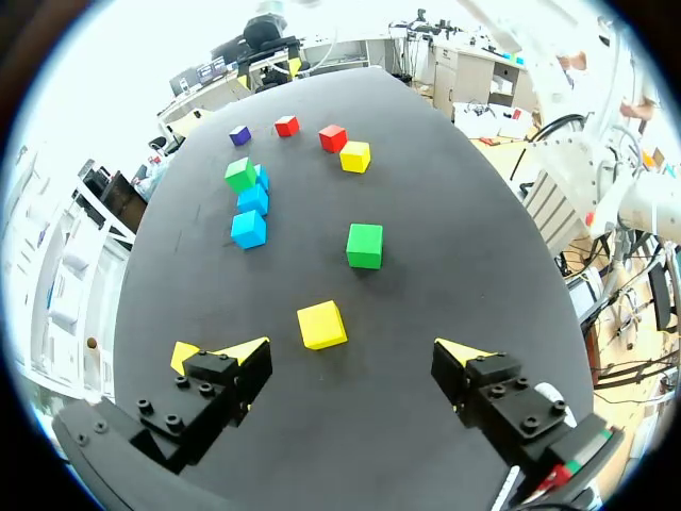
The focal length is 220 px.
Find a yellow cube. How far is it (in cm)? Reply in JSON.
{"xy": [322, 330], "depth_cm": 16.2}
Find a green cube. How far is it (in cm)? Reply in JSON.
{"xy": [365, 238], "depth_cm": 19.6}
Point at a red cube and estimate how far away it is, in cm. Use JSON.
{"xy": [334, 135], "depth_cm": 28.6}
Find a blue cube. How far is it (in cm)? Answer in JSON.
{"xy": [249, 228], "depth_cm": 22.1}
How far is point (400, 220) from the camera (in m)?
0.24
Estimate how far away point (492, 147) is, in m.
1.42
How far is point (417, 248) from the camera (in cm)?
21.9
